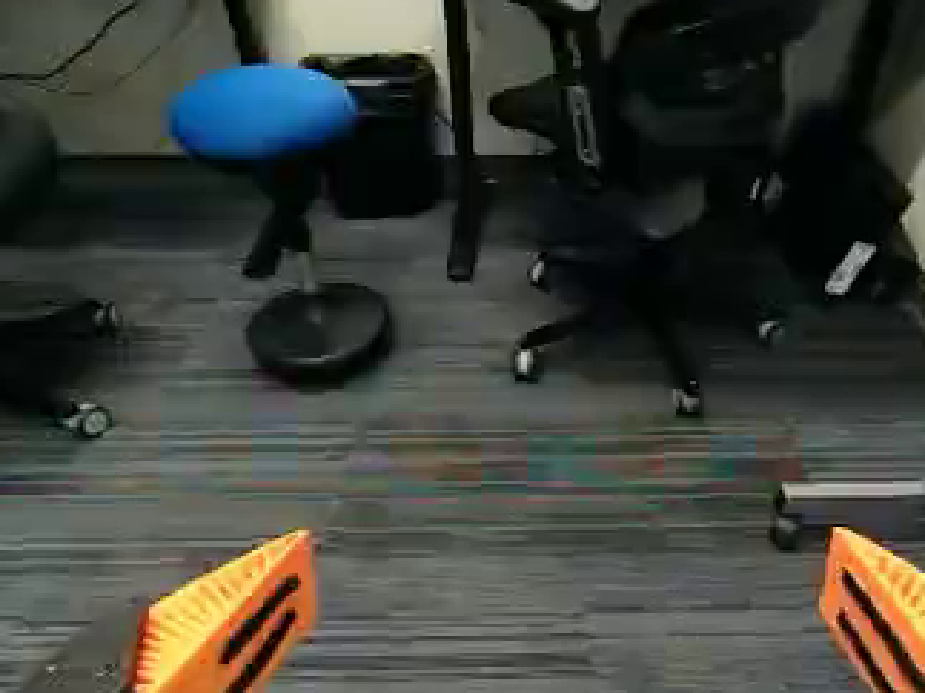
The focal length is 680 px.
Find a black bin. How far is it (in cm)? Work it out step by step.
Position in the image: (385, 173)
Endpoints: (370, 56), (375, 219)
Span in pixels = √((375 − 370)² + (219 − 56)²) = 163 px
Physical span ≈ 46.0 cm
Depth = focal length × physical span ÷ span in pixels = 680 × 46.0 ÷ 163 = 191.9 cm
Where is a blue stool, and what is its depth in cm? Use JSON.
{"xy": [262, 121], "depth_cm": 113.5}
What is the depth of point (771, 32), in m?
1.08
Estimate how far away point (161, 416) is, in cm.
143.4
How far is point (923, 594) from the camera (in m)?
0.14
